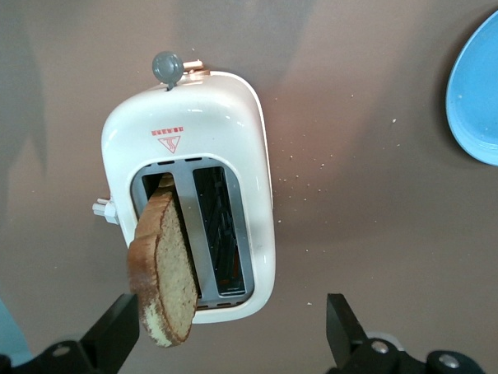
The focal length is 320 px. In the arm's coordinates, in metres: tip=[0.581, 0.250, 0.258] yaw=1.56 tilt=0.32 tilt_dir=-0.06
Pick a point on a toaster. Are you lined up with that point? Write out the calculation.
Toaster: at (193, 128)
Spot straight below the gripper: (242, 207)
Offset right in the picture ≈ -0.033 m
Offset up in the picture ≈ 0.065 m
Picture right, in the arm's axes = (cos(yaw), sin(yaw)) = (cos(1.56), sin(1.56)) = (0.011, 1.000)
Picture up, in the arm's axes = (-sin(yaw), cos(yaw)) = (-1.000, 0.011)
Move = offset right × picture right + offset up × picture up = -0.033 × (0.011, 1.000) + 0.065 × (-1.000, 0.011) = (-0.065, -0.032) m
Target = tip + move = (0.581, 0.250) + (-0.065, -0.032) = (0.516, 0.218) m
Length of the move = √((-0.065)² + (-0.032)²) = 0.072 m
Lined up (within 0.02 m)? 0.072 ≥ 0.02, so no
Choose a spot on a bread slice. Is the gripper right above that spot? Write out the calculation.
Bread slice: at (160, 266)
Spot straight below the gripper: (242, 207)
Offset right in the picture ≈ -0.054 m
Offset up in the picture ≈ -0.018 m
Picture right, in the arm's axes = (cos(yaw), sin(yaw)) = (cos(1.56), sin(1.56)) = (0.011, 1.000)
Picture up, in the arm's axes = (-sin(yaw), cos(yaw)) = (-1.000, 0.011)
Move = offset right × picture right + offset up × picture up = -0.054 × (0.011, 1.000) + (-0.018) × (-1.000, 0.011) = (0.017, -0.054) m
Target = tip + move = (0.581, 0.250) + (0.017, -0.054) = (0.598, 0.196) m
Length of the move = √(0.017² + (-0.054)²) = 0.057 m
Lined up (within 0.02 m)? 0.057 ≥ 0.02, so no
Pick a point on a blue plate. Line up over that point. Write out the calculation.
Blue plate: at (480, 90)
Spot straight below the gripper: (242, 207)
Offset right in the picture ≈ 0.281 m
Offset up in the picture ≈ 0.065 m
Picture right, in the arm's axes = (cos(yaw), sin(yaw)) = (cos(1.56), sin(1.56)) = (0.011, 1.000)
Picture up, in the arm's axes = (-sin(yaw), cos(yaw)) = (-1.000, 0.011)
Move = offset right × picture right + offset up × picture up = 0.281 × (0.011, 1.000) + 0.065 × (-1.000, 0.011) = (-0.062, 0.282) m
Target = tip + move = (0.581, 0.250) + (-0.062, 0.282) = (0.519, 0.532) m
Length of the move = √((-0.062)² + 0.282²) = 0.289 m
Lined up before the move (within 0.02 m)? 0.289 ≥ 0.02, so no
